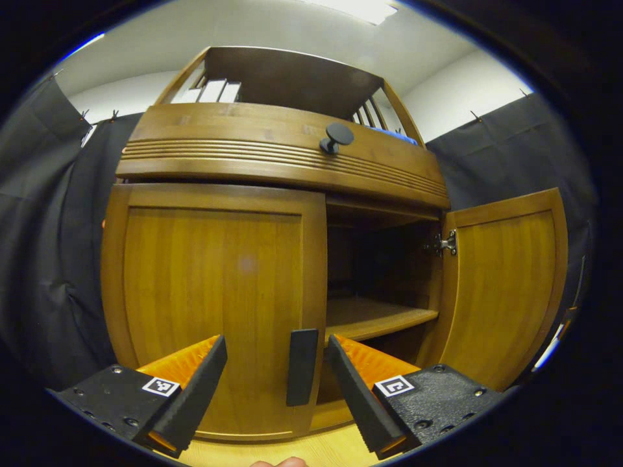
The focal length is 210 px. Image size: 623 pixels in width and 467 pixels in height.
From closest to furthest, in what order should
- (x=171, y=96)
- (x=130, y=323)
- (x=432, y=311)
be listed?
(x=130, y=323) → (x=171, y=96) → (x=432, y=311)

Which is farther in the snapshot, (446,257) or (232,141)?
(446,257)

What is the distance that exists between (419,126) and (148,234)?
1.65m

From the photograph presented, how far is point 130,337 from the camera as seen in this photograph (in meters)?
0.14

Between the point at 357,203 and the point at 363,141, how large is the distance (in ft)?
0.41

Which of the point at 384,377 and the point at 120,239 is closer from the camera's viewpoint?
the point at 384,377

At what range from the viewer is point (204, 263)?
0.20 metres

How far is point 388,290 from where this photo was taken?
0.50m

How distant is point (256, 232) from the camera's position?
0.22 meters

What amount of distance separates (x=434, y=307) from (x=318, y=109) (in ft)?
2.68

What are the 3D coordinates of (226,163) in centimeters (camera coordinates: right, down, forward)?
(-9.7, -9.6, 21.7)

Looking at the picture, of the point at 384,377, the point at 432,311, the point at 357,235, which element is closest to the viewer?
the point at 384,377

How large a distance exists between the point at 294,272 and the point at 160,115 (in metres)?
0.32

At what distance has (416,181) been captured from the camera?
0.33m

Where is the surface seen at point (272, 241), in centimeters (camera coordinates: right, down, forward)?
(-4.3, 1.0, 23.0)

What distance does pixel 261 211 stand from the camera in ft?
0.75

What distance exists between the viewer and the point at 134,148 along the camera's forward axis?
0.17m

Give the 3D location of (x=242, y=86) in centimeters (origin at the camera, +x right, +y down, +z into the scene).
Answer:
(-21.0, -58.5, 52.0)

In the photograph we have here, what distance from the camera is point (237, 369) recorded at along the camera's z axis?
188mm

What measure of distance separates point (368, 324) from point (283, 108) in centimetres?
42.1

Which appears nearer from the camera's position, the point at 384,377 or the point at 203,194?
the point at 384,377

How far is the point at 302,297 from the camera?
0.762 feet

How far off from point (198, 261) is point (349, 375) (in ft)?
0.61
